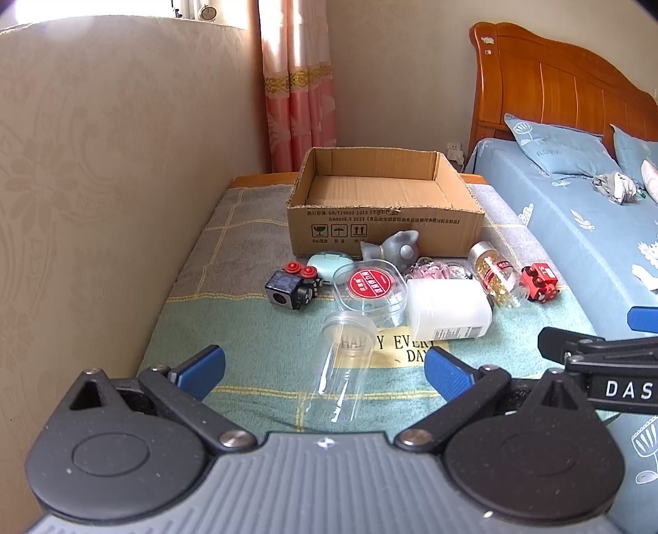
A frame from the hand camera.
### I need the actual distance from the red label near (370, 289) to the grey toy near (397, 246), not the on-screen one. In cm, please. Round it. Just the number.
7

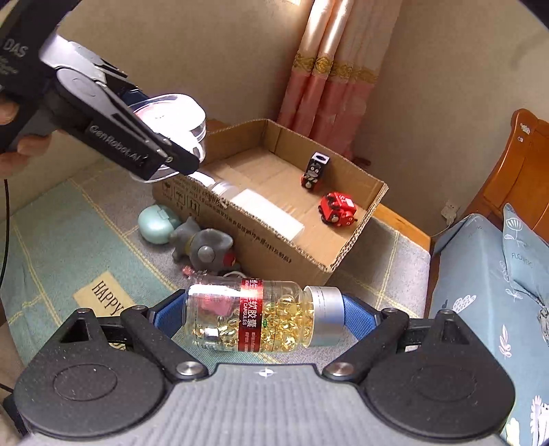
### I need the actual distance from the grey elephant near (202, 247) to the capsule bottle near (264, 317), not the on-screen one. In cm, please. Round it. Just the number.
15

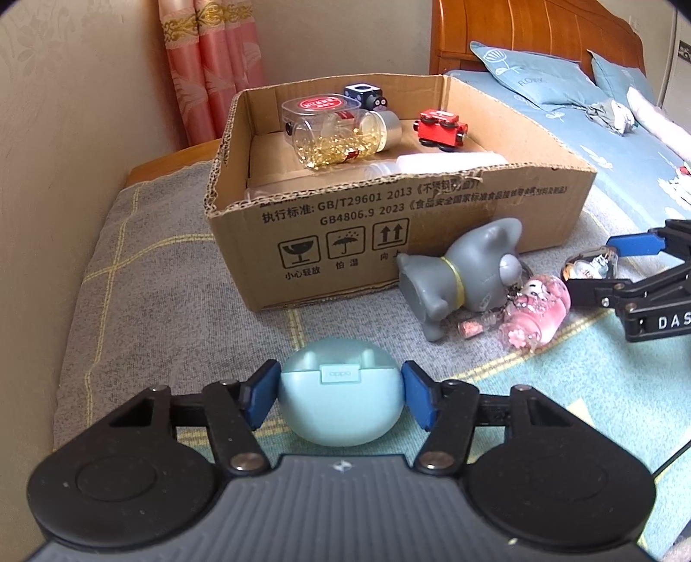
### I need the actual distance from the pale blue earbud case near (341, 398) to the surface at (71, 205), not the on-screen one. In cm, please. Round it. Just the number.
30

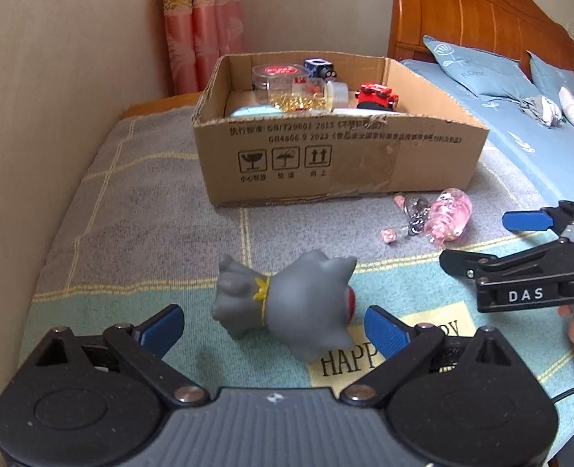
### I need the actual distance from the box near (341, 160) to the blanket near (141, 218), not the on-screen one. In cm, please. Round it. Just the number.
17

